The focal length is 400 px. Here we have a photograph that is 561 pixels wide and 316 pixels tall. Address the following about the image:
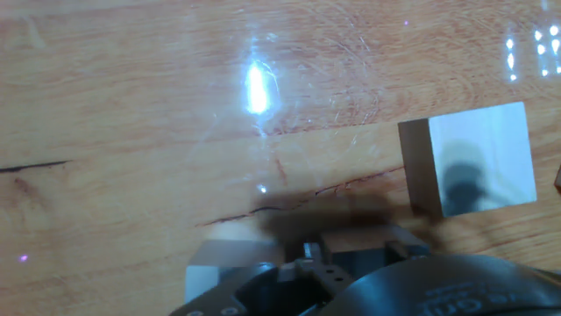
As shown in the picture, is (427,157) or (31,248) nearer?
(427,157)

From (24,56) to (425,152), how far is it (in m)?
0.280

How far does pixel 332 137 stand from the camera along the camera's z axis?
0.955 feet

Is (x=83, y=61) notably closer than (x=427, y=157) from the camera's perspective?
No

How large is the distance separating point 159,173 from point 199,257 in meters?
0.075

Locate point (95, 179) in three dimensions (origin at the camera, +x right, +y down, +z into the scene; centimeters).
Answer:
(-13.7, 1.4, 28.5)

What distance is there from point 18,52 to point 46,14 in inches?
1.30

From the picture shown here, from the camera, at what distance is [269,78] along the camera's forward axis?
0.287 metres

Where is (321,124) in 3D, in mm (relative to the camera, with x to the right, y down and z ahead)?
(26, -26, 290)

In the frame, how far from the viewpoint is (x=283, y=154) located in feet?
0.952

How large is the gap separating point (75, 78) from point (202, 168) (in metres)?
0.109

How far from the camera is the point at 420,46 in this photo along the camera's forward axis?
0.950 ft

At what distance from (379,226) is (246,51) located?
15.7cm

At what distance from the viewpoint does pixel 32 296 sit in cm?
28.7

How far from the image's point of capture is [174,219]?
0.289 meters

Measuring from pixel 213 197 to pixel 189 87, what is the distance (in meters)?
0.081

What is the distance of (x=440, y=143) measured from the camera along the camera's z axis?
23.6 centimetres

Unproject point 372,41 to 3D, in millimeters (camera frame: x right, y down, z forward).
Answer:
(63, -85, 288)

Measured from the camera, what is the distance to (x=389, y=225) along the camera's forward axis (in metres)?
0.284

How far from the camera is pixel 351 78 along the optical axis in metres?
0.289
